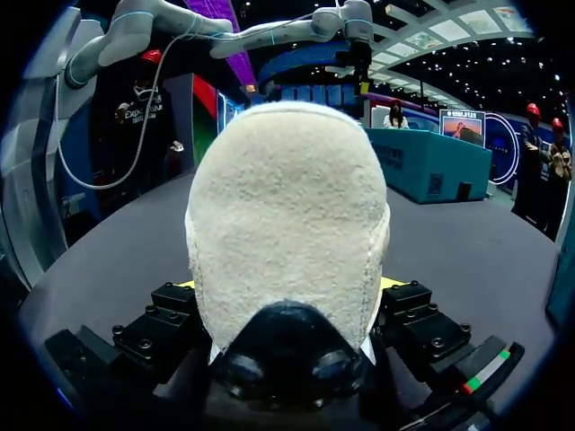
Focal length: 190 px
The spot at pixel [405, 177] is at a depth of 353 millimetres.
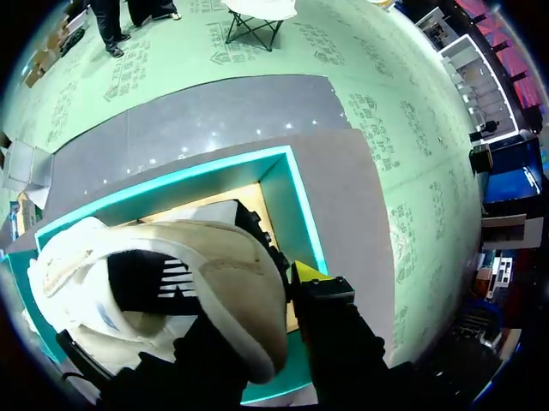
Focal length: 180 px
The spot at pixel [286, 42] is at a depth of 1301 millimetres.
